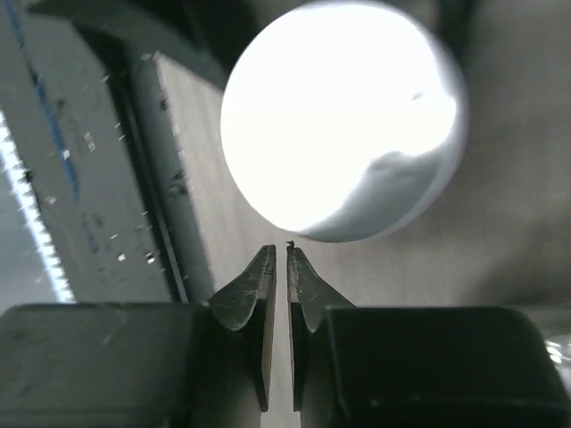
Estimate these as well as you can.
I'm trying to figure out how much farther back the surface at <488, 111> is than the surface at <304, 259>. Any idea?
A: 9.6 cm
B: 2.0 cm
C: 5.7 cm
D: 3.3 cm

D

What distance is there between the surface at <401, 154> and the surface at <285, 142>?
A: 3.9 cm
B: 2.1 cm

A

Between the surface at <454, 161> and the surface at <285, 323>, how far is it?
A: 16.3 cm
B: 52.5 cm
C: 29.2 cm
D: 94.2 cm

A

Please report the distance between the lens and the surface at <285, 323>.
A: 48.3 cm
B: 5.7 cm
C: 23.7 cm
D: 11.6 cm

C

Report the depth value at the surface at <401, 154>.
A: 11.0 cm
B: 17.1 cm

A

